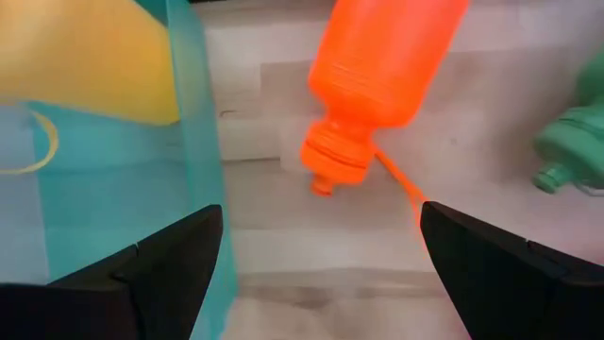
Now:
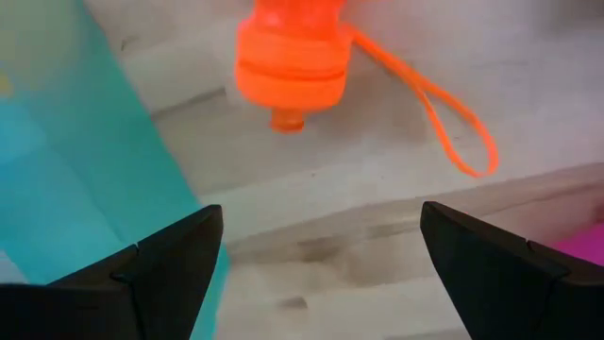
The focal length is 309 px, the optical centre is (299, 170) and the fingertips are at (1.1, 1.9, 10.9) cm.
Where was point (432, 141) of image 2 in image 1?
[411, 229]
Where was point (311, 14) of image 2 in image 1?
[357, 128]
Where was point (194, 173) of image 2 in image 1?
[236, 209]
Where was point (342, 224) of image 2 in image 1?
[336, 279]
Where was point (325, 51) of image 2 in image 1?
[359, 150]
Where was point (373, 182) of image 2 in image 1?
[366, 250]
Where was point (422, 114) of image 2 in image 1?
[408, 210]
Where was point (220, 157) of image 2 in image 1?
[259, 202]
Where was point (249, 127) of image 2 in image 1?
[289, 187]
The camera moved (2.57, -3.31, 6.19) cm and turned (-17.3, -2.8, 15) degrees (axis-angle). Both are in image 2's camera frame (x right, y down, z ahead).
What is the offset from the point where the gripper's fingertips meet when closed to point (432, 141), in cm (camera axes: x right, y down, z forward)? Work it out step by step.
In image 1: (411, 229)
Lens distortion: small
With the camera's turn undone = (411, 229) rotated by (17.3, 2.8, -15) degrees = (428, 102)
Parallax in y = 102 - 141 = -39 px
Pixels from centre = 102 - 170 = -68 px
Depth = (focal length * move down - pixels from centre * move ahead) / parallax = (309 * (-3.31) - (-68) * 6.19) / (-39) = (-1022.79 - (-420.92)) / (-39) = -601.87 / (-39) = 15.4 cm
Right of the camera = (x - centre x) * depth / focal length = (432 - 299) * 15.4 / 309 = 6.6 cm
Down from the camera = (y - centre y) * depth / focal length = (141 - 170) * 15.4 / 309 = -1.4 cm
Offset = (right, down, depth) - fingertips = (6.6, -1.4, 15.4) - (1.1, 1.9, 10.9) = (5.5, -3.3, 4.5) cm
Between the fingers? no
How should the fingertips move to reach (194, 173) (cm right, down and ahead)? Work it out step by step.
In image 1: (236, 209)
Lens distortion: small
With the camera's turn undone = (236, 209) rotated by (17.3, 2.8, -15) degrees = (251, 129)
Parallax in x = 251 - 194 = 57 px
Pixels from centre = 251 - 299 = -48 px
Depth = (focal length * move right - pixels from centre * move ahead) / parallax = (309 * 2.57 - (-48) * 6.19) / 57 = (794.13 - (-297.12)) / 57 = 1091.25 / 57 = 19.1 cm
Right of the camera = (x - centre x) * depth / focal length = (194 - 299) * 19.1 / 309 = -6.5 cm
Down from the camera = (y - centre y) * depth / focal length = (173 - 170) * 19.1 / 309 = 0.2 cm
Offset = (right, down, depth) - fingertips = (-6.5, 0.2, 19.1) - (1.1, 1.9, 10.9) = (-7.6, -1.7, 8.2) cm
Between the fingers? no
